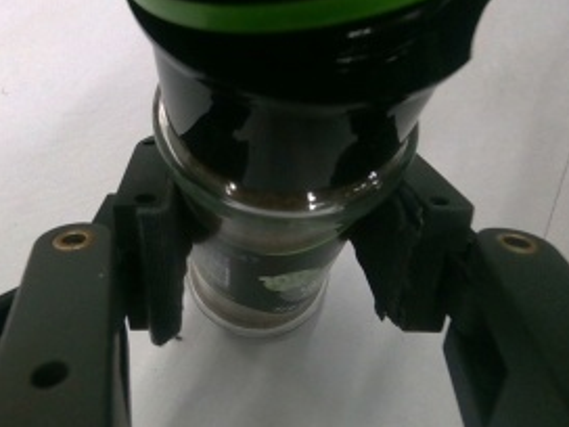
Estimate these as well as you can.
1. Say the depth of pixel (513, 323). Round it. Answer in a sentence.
The z-distance from the camera to pixel (513, 323) is 5 cm.
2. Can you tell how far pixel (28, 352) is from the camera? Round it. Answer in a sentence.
The distance between the lens and pixel (28, 352) is 4 cm.
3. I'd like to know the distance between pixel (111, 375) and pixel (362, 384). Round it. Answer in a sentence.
The straight-line distance between pixel (111, 375) and pixel (362, 384) is 10 cm.
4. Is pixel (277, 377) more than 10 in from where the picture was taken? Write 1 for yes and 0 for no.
0
